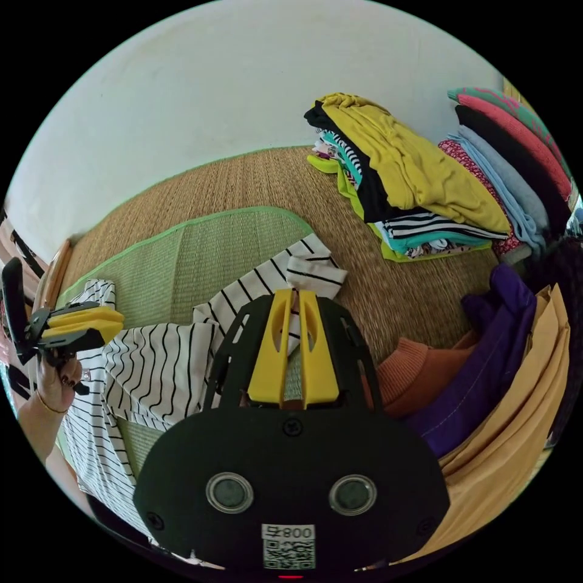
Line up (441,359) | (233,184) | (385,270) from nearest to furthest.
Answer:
(441,359) < (385,270) < (233,184)

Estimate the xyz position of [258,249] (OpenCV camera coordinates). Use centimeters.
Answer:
(-5.6, -7.1, 25.1)

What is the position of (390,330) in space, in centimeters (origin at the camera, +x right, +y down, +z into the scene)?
(12.2, 4.3, 19.6)

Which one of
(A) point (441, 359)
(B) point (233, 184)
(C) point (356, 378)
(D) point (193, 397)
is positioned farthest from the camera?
(B) point (233, 184)

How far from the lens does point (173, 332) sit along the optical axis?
0.201 meters

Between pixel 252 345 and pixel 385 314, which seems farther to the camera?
pixel 385 314

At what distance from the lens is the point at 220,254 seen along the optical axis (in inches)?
9.90

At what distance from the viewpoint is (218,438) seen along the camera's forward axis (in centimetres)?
3.9

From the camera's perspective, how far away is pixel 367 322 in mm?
203

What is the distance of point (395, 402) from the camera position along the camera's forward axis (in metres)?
0.112

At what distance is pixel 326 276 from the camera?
21.5cm

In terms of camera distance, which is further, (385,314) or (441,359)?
(385,314)

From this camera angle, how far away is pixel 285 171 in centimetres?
34.5

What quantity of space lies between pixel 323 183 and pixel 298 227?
15.3cm

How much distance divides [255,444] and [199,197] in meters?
0.455

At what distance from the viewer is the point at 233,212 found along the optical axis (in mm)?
289

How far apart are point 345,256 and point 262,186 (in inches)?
9.71

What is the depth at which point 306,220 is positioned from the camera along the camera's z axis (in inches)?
10.77

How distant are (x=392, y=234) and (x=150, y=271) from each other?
390 millimetres

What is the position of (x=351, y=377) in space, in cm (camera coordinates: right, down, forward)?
(2.4, 3.4, 6.5)

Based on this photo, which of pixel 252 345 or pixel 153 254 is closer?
pixel 252 345

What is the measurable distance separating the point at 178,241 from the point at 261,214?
0.547 ft

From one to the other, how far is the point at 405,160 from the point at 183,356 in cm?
34.4
